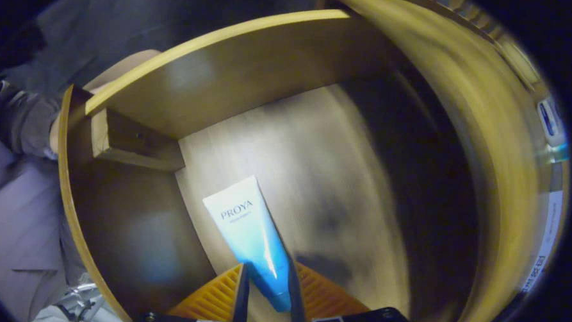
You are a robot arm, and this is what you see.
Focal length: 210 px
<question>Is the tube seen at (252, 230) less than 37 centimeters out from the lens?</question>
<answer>yep</answer>
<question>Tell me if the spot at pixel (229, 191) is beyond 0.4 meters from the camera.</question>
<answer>nope</answer>
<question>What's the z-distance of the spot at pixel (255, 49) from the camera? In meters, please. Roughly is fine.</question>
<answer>Roughly 0.10 meters.</answer>
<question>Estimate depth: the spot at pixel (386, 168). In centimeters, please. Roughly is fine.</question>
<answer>It's about 18 centimeters away.</answer>
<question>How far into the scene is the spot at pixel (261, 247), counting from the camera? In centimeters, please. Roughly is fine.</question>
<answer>Maybe 16 centimeters.</answer>
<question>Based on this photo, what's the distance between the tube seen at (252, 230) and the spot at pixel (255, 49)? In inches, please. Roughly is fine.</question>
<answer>That's roughly 6 inches.</answer>
